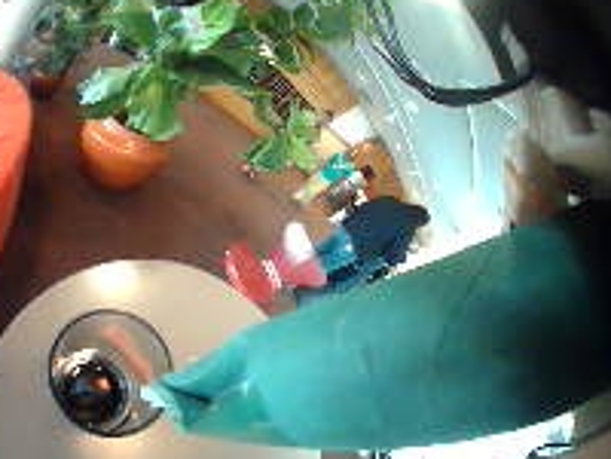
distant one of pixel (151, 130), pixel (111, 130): pixel (111, 130)
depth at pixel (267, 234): 301 centimetres
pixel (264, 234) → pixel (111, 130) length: 206 centimetres
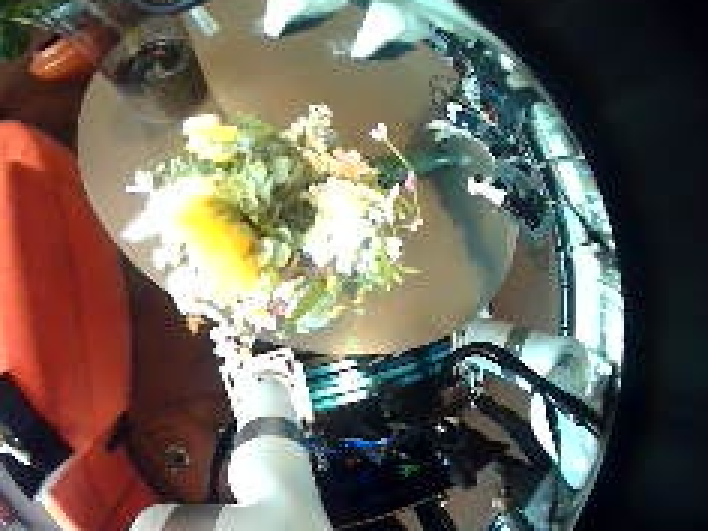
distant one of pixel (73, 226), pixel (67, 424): pixel (73, 226)
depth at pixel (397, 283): 35 centimetres
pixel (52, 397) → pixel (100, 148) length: 73 centimetres
